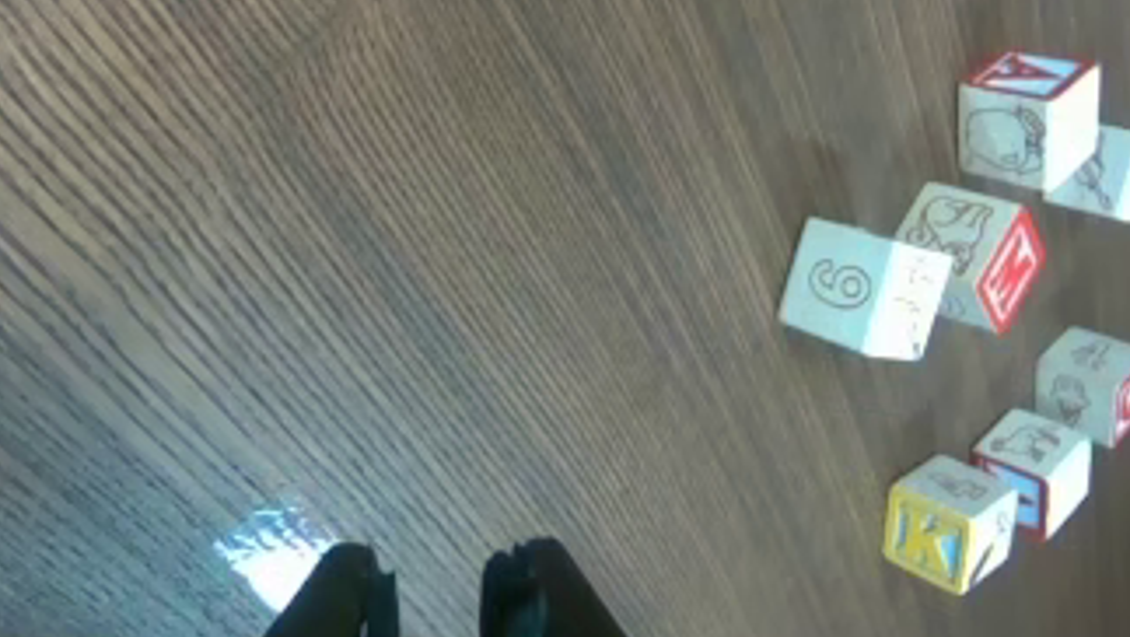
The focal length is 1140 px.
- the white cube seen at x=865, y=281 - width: 1.5 inches
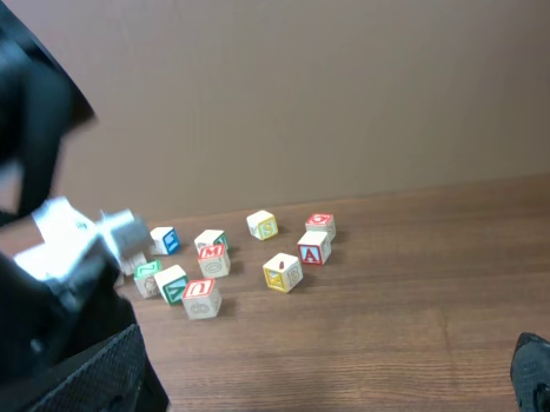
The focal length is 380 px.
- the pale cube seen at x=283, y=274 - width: 1.8 inches
